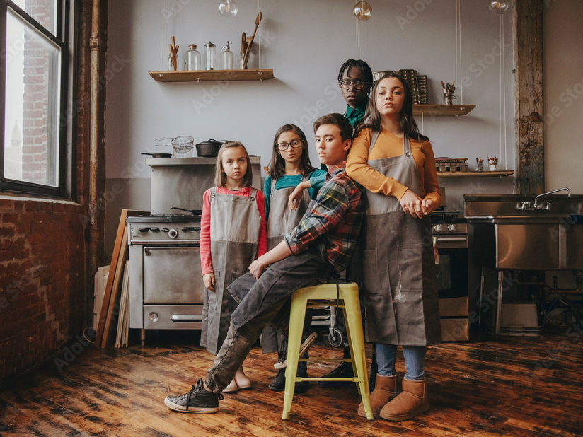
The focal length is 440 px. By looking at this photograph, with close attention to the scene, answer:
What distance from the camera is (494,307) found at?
3.49 meters

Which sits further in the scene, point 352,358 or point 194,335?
point 194,335

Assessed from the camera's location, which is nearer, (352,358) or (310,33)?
(352,358)

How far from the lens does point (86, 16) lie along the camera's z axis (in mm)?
3386

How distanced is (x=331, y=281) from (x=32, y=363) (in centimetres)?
189

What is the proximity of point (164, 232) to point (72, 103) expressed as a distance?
123cm

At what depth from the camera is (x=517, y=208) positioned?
3.83 metres

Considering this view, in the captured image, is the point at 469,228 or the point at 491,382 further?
the point at 469,228

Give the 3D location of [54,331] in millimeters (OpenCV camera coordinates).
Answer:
(-1536, 735, 2822)

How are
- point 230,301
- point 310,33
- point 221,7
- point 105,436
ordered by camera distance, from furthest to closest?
1. point 310,33
2. point 221,7
3. point 230,301
4. point 105,436

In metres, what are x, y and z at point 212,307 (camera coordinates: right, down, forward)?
(-0.38, 0.43, 2.15)

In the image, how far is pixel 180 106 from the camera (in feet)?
12.8

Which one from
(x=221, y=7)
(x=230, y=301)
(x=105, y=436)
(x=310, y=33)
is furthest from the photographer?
(x=310, y=33)

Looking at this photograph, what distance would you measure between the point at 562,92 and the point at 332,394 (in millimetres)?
3470

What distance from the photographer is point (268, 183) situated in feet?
7.61

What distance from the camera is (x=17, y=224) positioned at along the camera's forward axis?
2.38m

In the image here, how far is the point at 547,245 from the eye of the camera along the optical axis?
10.7 feet

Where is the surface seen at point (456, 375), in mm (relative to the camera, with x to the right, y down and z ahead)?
(911, 866, 2500)

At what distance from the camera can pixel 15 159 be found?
267 cm

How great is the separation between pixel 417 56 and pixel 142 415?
353cm

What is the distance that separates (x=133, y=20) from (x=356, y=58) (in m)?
2.01

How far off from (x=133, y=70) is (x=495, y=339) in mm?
3684

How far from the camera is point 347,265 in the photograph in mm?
1952
